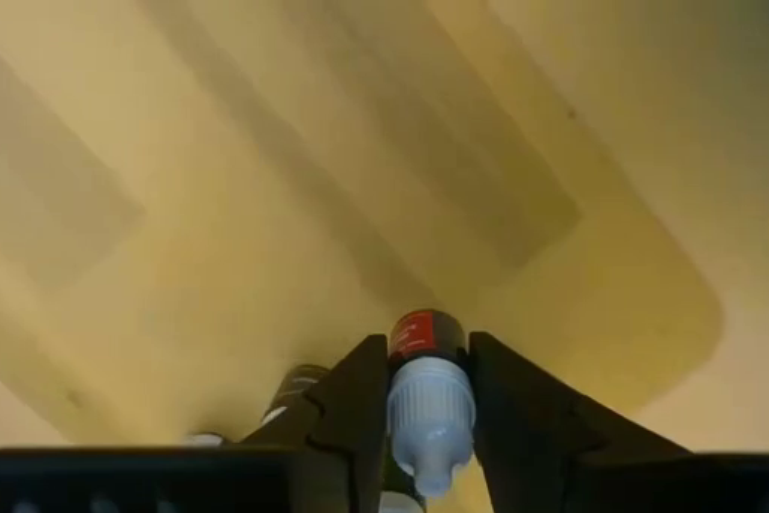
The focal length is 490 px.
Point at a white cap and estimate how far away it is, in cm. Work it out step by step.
Pixel: (430, 397)
Endpoints: (431, 358), (431, 495)
Size in pixels = 495 - 358 = 137 px
Actual size ≈ 2.3 cm
Depth = focal length × actual size / size in pixels = 490 × 2.3 / 137 = 8.2 cm
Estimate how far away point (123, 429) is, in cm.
14.2
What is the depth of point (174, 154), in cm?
12.2
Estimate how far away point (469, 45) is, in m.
0.12
